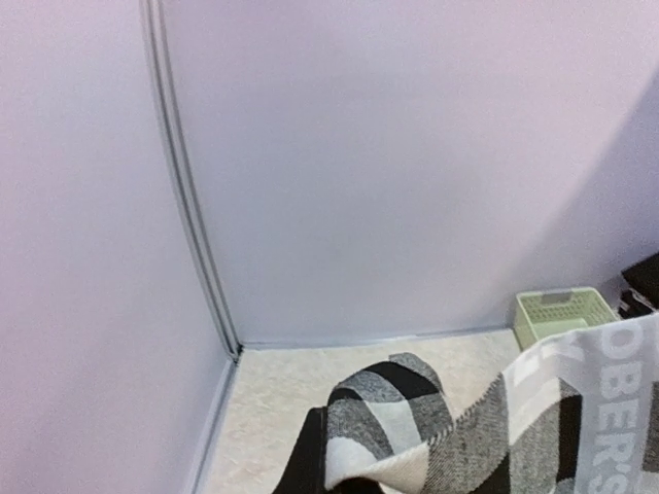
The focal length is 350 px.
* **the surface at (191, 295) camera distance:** 60.7 centimeters.
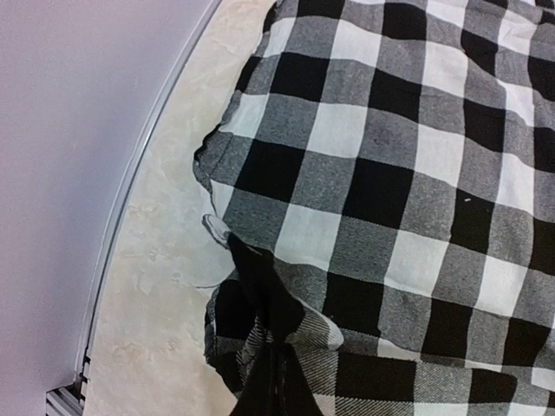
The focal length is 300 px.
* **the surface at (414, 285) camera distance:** 17.6 centimeters.
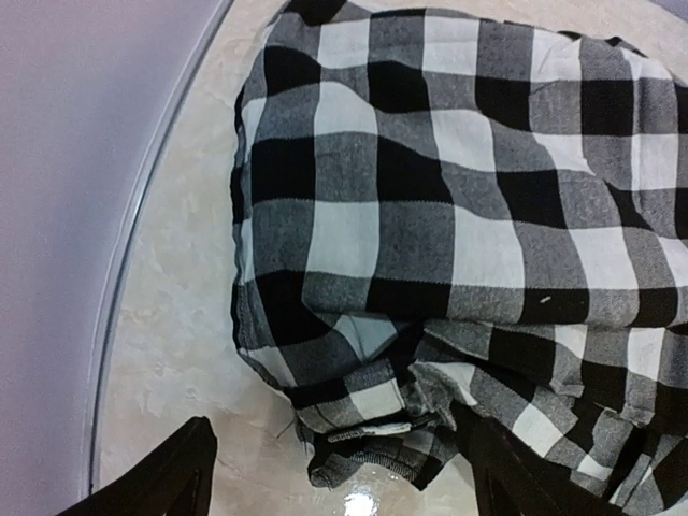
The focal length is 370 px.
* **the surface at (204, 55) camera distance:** 26.0 centimeters.
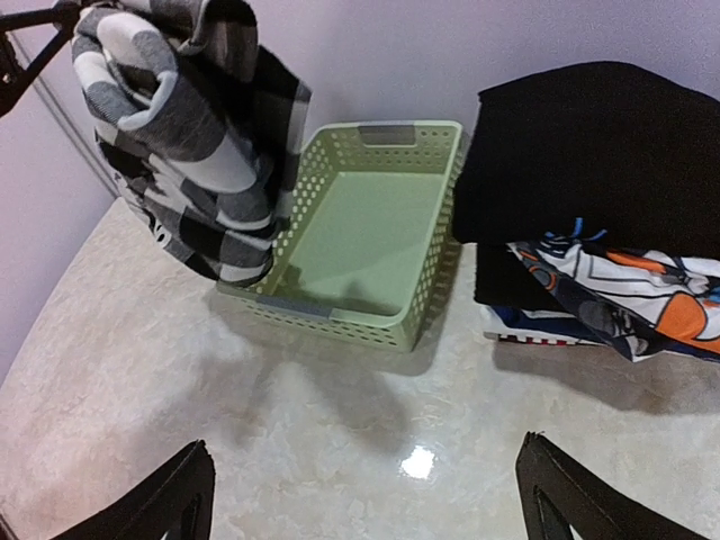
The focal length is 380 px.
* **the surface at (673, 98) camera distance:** 23.8 centimeters.
